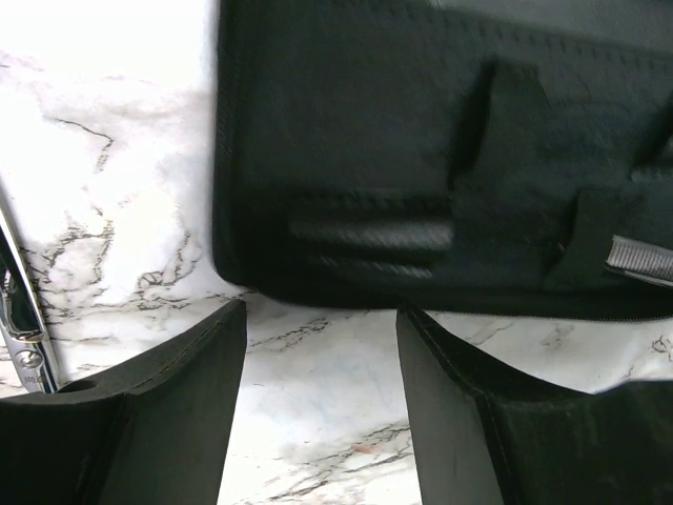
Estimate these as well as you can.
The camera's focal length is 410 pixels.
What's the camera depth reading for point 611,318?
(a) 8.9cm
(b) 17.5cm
(b) 17.5cm

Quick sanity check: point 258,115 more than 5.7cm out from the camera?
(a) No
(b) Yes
(b) Yes

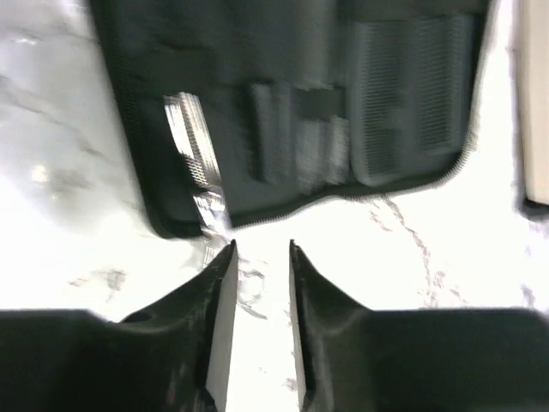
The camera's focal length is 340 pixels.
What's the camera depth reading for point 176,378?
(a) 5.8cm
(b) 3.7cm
(a) 5.8cm

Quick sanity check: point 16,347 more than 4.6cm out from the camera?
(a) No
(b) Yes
(a) No

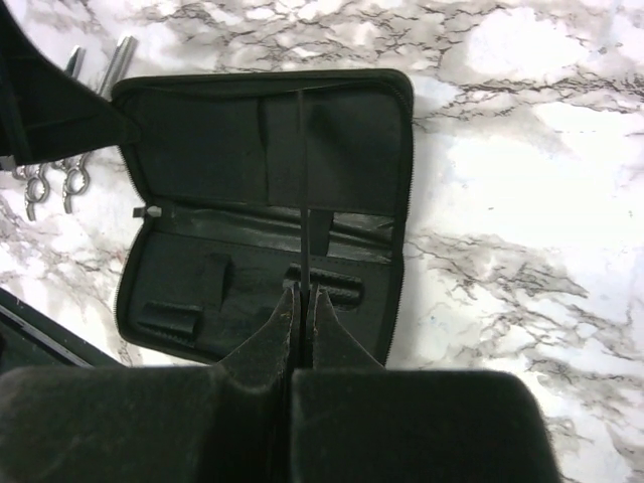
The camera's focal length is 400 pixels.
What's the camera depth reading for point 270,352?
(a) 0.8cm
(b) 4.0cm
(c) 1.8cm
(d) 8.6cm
(d) 8.6cm

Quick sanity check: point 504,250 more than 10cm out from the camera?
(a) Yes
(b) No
(a) Yes

